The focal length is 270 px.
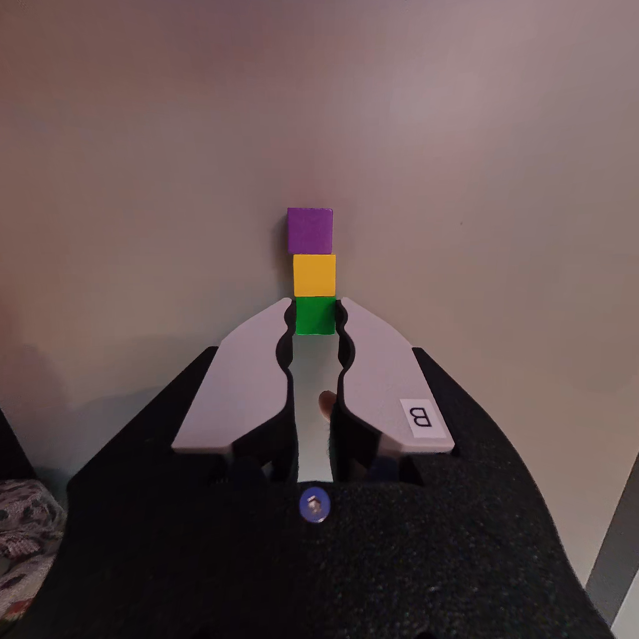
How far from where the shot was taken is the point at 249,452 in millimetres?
66

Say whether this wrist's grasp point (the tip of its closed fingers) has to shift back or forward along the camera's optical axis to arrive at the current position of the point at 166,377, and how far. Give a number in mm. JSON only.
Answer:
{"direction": "forward", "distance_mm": 19}

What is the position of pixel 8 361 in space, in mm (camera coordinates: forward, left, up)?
(154, 178, -24)

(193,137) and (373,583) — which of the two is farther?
(193,137)

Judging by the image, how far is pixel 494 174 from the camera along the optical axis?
137 millimetres

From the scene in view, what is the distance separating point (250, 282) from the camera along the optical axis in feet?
0.485

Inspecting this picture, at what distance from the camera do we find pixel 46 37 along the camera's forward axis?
110mm

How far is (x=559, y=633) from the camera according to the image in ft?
0.122

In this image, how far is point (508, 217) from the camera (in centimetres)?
14.4

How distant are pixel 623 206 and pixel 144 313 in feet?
0.881

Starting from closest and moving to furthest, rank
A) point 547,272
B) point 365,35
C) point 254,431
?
point 254,431
point 365,35
point 547,272

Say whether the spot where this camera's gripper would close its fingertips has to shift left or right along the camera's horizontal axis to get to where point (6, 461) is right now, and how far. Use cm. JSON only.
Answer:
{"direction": "left", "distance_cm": 19.3}

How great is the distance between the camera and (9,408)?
0.163 m

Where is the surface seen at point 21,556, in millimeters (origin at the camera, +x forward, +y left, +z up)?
(146, 163, -129)

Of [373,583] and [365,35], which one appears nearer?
[373,583]

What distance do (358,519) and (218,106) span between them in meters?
0.160

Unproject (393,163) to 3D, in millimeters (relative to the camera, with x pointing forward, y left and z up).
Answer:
(133, -37, 77)

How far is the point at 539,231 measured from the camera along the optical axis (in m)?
0.147

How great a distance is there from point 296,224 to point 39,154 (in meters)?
0.122

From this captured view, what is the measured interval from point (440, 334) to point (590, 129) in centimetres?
12.3

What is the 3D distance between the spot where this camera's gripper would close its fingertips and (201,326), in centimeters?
6.8

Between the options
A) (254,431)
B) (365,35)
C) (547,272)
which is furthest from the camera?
(547,272)

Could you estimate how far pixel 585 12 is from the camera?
117mm

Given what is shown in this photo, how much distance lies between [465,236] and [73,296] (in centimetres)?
21.5

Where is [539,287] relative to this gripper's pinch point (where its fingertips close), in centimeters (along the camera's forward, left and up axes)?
(1.3, -13.1, 1.0)

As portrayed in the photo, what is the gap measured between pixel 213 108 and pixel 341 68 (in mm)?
60

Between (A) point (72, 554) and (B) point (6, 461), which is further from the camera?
(B) point (6, 461)
